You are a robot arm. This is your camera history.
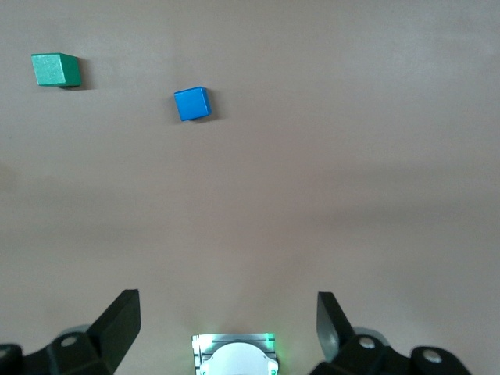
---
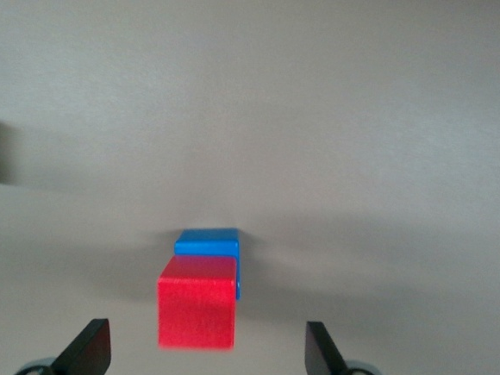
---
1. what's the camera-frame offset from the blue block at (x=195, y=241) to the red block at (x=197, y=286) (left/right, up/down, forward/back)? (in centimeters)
right: 0.8 / down: 2.2 / back: 5.5
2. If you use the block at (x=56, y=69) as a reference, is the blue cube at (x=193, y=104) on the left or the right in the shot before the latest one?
right
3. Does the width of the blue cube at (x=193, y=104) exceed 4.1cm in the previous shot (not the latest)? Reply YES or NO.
YES
